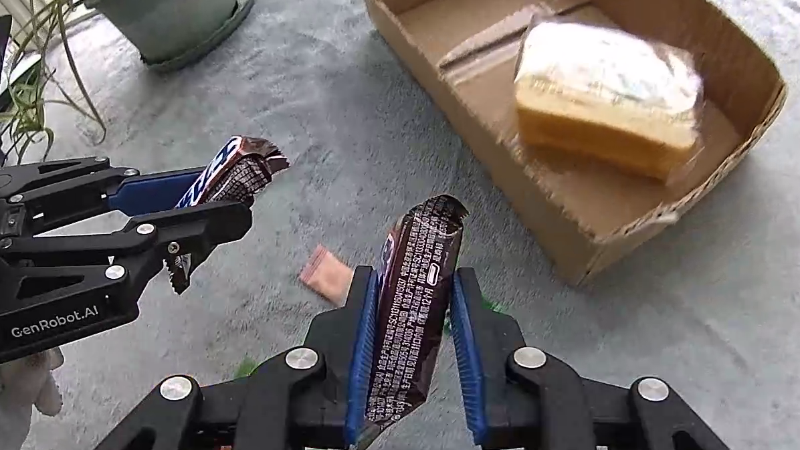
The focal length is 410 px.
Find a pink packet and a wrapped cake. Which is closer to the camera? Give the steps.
Pink packet: at (327, 271), depth ≈ 21.7 cm
Wrapped cake: at (608, 94), depth ≈ 18.9 cm
Comparison: 18.9 < 21.7
Closer to the camera: wrapped cake
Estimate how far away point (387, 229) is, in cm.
22.5
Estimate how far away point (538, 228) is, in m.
0.187
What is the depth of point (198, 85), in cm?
33.8
